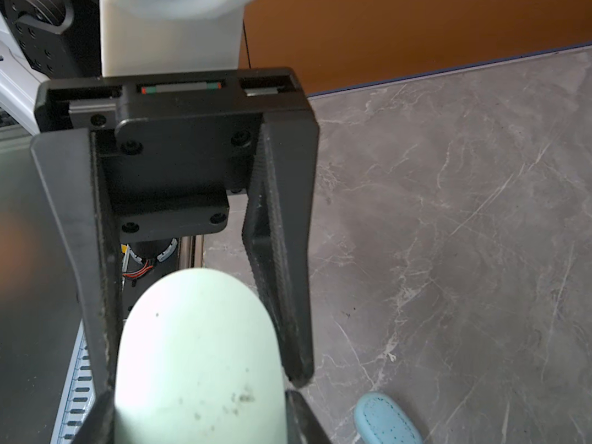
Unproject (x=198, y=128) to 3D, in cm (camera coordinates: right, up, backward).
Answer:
(-3.4, 3.1, -12.4)

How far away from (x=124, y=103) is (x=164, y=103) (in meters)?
0.014

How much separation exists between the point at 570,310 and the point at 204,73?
43.0 centimetres

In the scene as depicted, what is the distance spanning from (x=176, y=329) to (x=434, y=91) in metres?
0.630

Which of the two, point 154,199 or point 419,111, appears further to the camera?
point 419,111

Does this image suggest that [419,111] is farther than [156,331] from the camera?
Yes

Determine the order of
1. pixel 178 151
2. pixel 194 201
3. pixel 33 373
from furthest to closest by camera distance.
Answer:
pixel 33 373 → pixel 194 201 → pixel 178 151

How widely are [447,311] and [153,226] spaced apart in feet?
1.166

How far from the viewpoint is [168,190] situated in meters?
0.145

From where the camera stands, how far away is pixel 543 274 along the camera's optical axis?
452 millimetres

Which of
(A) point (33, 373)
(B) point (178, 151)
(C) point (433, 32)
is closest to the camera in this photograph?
(B) point (178, 151)

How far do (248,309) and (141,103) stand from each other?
0.075 meters

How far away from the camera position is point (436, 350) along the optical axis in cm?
40.8

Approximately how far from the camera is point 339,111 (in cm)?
61.9

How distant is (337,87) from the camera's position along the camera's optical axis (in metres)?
0.704

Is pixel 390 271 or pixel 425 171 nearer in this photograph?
pixel 390 271

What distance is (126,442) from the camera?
7.6 cm

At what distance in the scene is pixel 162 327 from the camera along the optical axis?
8.4 centimetres

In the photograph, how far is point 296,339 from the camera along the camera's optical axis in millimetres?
111

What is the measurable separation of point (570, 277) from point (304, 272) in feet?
1.390

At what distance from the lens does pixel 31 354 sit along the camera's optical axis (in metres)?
0.398

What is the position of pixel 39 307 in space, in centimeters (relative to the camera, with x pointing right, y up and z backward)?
(-33.8, -10.9, -43.3)

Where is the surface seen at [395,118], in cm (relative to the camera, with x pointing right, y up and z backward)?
(14.0, 14.6, -60.1)
